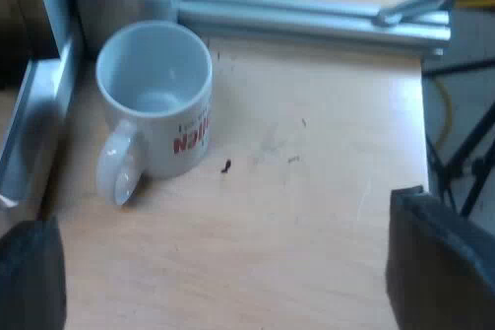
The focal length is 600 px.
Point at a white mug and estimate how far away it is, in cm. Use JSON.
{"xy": [154, 68], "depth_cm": 46.9}
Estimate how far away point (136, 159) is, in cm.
43.2
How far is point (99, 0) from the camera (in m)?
0.476
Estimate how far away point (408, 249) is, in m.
0.101
